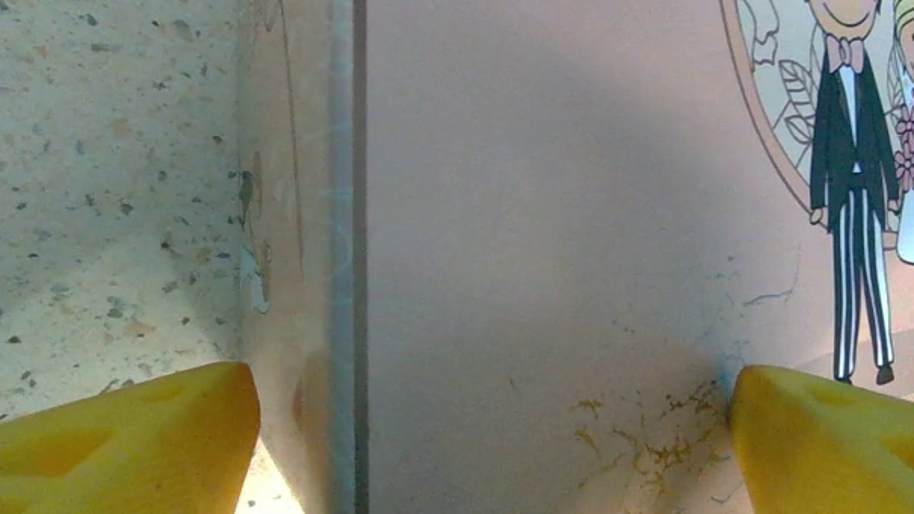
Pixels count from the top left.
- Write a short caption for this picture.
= Yellow gripper over a worn panel with a cartoon couple
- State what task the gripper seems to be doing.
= It seems to be approaching or lining up with the worn pinkish panel, though the exact task isn't clear.
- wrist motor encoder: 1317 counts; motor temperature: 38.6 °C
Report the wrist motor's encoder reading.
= 1317 counts
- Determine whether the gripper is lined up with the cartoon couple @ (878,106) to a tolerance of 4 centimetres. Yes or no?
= No.
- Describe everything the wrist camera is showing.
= Two yellow gripper fingers reach in from the lower left and lower right over a pale pinkish panel with a worn, scuffed edge. A cartoon figure in a dark tailcoat, pink bow tie and striped trousers is printed at the upper right, with part of another figure beside it, and there are brown and bluish marks near the right finger. On the left is a pale speckled surface.
